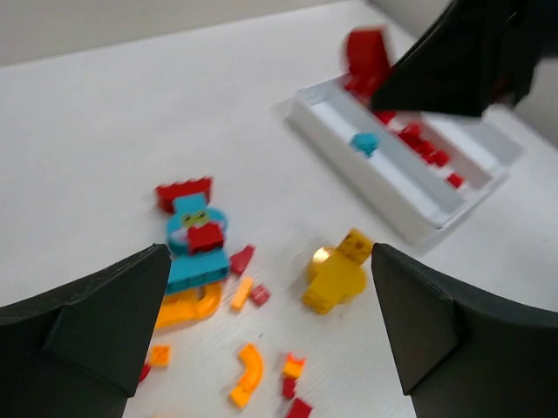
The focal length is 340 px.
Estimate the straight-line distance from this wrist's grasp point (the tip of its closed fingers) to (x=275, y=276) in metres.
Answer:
0.23

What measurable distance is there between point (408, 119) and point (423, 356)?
1.674 ft

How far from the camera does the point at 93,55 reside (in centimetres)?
49.5

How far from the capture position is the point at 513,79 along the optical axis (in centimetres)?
20.4

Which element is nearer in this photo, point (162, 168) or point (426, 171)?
point (162, 168)

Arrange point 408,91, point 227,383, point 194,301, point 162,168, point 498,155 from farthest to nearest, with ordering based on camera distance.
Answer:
point 498,155
point 162,168
point 194,301
point 227,383
point 408,91

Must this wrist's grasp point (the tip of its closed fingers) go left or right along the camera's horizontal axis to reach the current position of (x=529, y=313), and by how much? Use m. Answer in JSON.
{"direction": "right", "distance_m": 0.058}

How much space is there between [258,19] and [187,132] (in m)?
0.33

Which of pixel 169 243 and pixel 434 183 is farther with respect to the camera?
pixel 434 183

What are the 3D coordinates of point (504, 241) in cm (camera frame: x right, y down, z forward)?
(30.8, 3.9, 46.7)

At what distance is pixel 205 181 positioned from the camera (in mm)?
380

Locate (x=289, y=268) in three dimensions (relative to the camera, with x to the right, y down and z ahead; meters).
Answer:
(0.008, 0.061, 0.377)

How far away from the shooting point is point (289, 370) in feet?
1.01

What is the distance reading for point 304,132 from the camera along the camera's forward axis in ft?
1.62

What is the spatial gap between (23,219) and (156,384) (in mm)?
217

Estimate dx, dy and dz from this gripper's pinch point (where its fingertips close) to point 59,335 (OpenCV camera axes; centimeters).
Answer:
(-4.6, 1.2, -7.1)

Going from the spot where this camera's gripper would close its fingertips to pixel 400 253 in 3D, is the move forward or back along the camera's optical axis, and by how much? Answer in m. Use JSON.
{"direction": "back", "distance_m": 0.025}

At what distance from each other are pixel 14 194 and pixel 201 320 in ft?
0.80

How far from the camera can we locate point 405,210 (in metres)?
0.41

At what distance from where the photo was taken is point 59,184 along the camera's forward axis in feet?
1.23

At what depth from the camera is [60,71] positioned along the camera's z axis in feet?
1.52

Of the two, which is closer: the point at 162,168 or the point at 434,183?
the point at 162,168

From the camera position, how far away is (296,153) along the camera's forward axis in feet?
1.56

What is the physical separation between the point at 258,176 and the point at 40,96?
30.0 cm

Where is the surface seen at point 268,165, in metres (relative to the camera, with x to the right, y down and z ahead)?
(-0.017, -0.063, 0.452)

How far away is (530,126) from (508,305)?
0.76 metres

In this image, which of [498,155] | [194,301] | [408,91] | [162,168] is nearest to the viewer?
[408,91]
